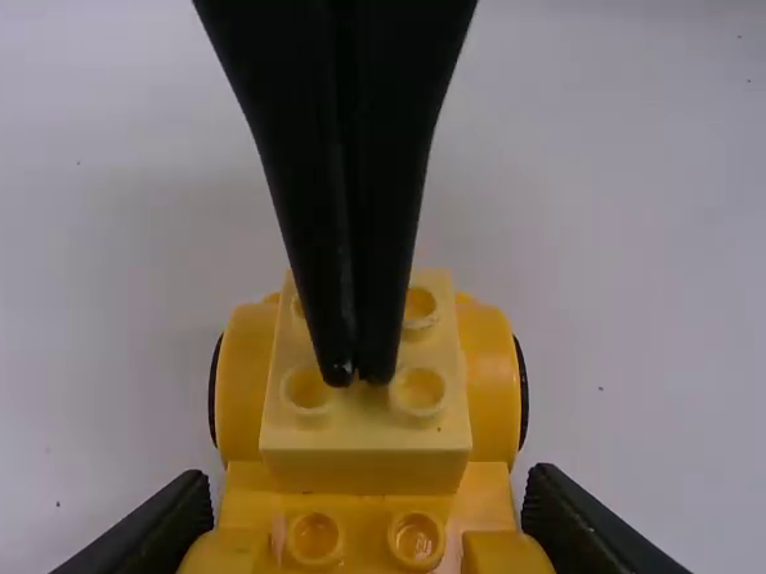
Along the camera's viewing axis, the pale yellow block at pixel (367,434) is 7.2 cm out.
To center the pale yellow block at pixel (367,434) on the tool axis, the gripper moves 0.0 cm to the left and 2.6 cm up.
